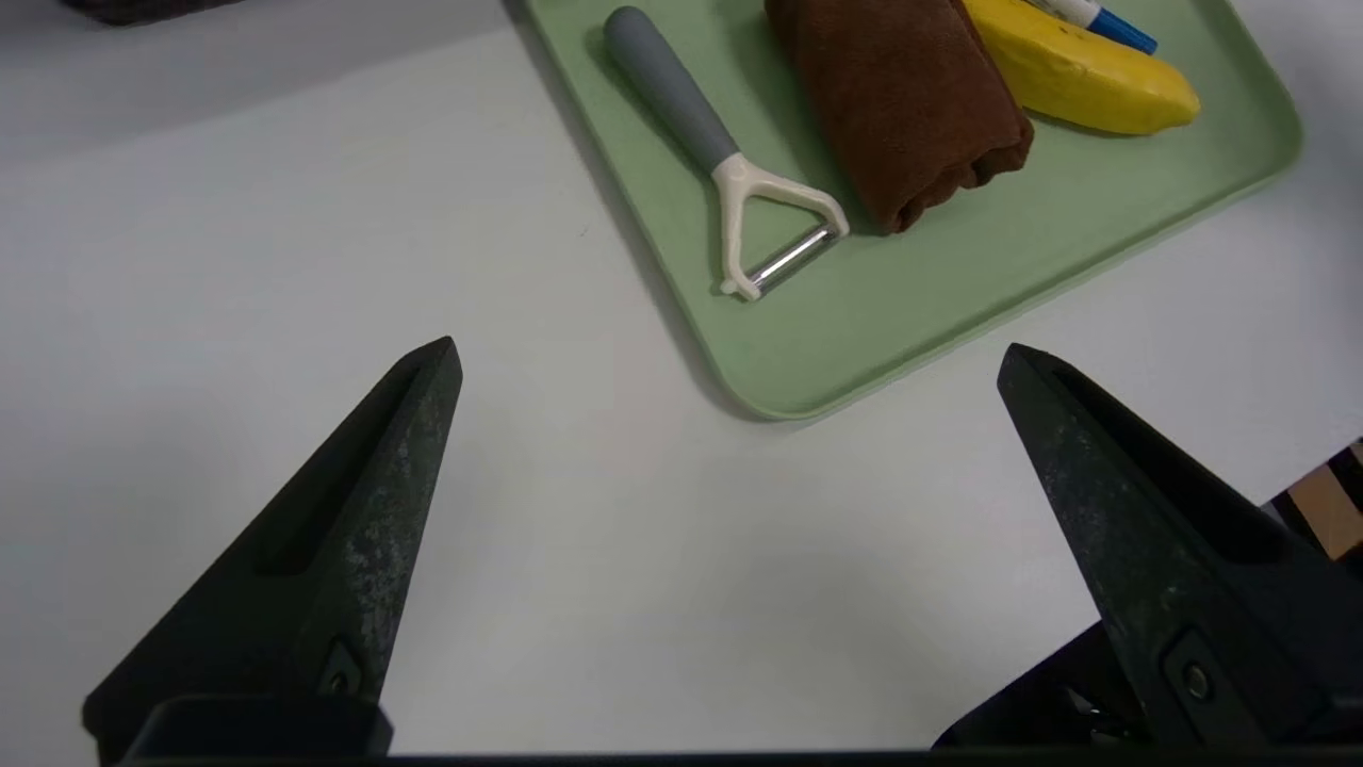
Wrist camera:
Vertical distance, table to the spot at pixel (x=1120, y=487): 20.5 centimeters
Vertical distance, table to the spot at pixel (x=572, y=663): 0.0 centimeters
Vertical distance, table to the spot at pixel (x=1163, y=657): 20.7 centimeters
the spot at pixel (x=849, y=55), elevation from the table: 4.5 centimeters
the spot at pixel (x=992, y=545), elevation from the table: 0.0 centimeters
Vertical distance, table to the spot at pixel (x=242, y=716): 21.4 centimeters
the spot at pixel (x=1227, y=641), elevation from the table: 21.8 centimeters
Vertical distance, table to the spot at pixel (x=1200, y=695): 21.2 centimeters
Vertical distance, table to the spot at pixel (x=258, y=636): 20.6 centimeters
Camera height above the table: 28.2 centimeters
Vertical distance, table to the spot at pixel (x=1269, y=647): 22.4 centimeters
